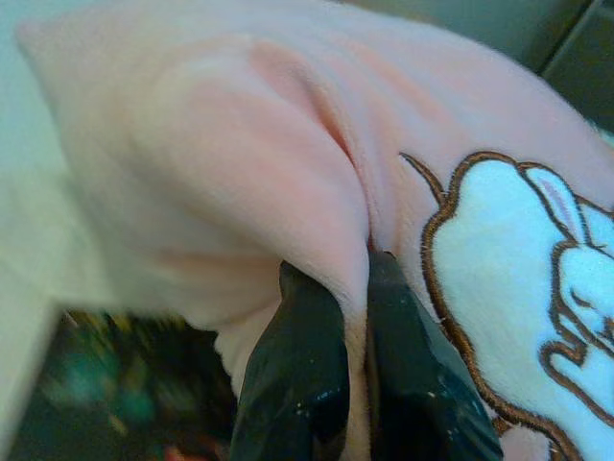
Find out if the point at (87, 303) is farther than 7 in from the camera Yes
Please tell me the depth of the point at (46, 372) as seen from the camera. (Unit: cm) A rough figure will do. About 25 cm
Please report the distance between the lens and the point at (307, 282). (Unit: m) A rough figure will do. About 0.07 m
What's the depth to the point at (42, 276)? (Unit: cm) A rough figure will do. About 30 cm
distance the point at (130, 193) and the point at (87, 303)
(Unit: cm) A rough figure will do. About 22 cm
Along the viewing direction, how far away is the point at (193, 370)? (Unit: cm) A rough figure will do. About 26 cm
